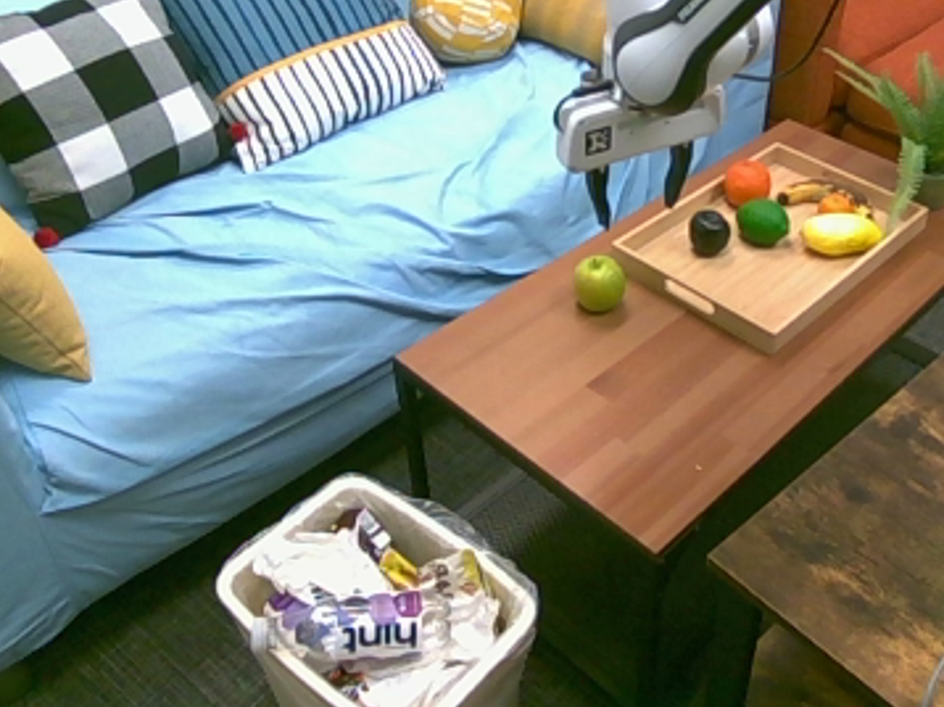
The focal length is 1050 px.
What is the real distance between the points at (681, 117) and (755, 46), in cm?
17.3
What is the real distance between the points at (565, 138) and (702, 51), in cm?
24.6
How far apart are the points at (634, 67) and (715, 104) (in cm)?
24.6
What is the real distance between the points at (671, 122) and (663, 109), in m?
0.20
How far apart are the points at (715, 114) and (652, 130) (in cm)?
8.2
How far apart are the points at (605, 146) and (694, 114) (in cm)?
11.4
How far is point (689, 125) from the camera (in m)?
1.19
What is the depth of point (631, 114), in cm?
113.8
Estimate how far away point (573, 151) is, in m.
1.13
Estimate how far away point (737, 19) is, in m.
0.89
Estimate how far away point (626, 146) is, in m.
1.16
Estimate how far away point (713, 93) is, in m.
1.17
